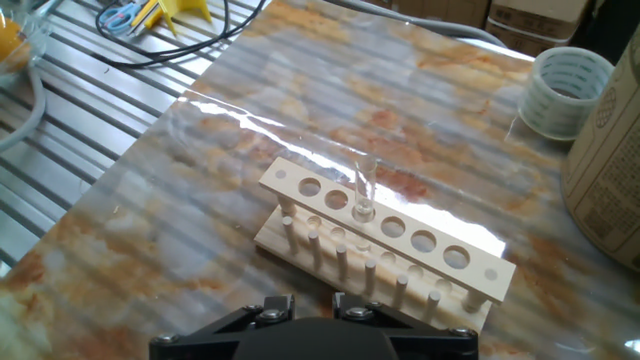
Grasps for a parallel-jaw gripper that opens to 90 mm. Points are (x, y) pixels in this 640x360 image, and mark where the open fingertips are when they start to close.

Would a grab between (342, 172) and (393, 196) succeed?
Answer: Yes

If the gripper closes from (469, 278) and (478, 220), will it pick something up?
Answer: No

